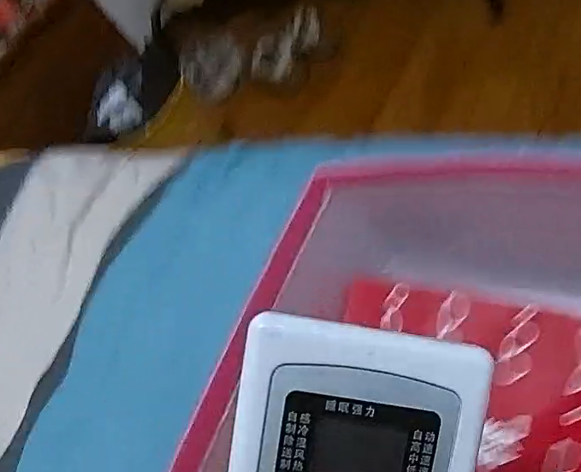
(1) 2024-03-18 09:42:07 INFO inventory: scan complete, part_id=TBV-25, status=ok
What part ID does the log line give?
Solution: The part ID in the log line is TBV-25.
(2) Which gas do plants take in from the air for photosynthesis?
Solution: Carbon dioxide
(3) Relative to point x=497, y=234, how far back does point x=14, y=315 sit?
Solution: Around 34.3 centimeters, I think.
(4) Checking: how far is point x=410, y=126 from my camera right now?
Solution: About 116.1 centimeters.
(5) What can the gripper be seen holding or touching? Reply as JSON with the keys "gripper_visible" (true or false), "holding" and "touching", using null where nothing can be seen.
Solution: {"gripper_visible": false, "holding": null, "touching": null}
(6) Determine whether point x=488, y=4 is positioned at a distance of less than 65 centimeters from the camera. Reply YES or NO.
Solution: NO.
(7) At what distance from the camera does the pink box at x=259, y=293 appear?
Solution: I'd estimate 30.7 centimeters.
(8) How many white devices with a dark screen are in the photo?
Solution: There is one white device with a dark screen.
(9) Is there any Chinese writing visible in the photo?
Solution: Yes, there is.
